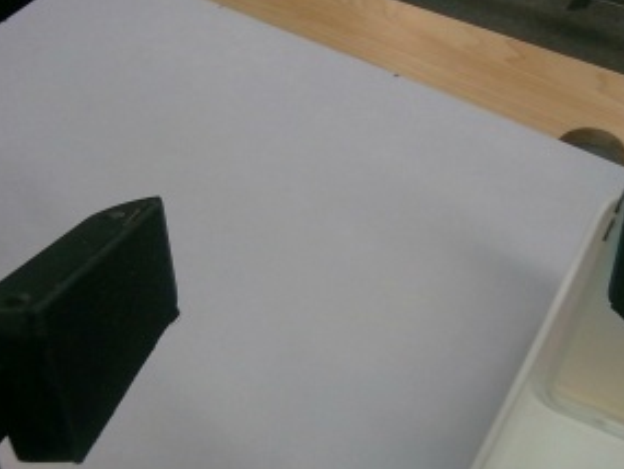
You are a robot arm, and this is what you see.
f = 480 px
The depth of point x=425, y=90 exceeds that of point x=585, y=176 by 65 mm.
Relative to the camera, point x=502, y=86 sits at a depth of 366 mm.
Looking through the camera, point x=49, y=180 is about 388 mm away.
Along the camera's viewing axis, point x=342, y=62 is 385 mm out.
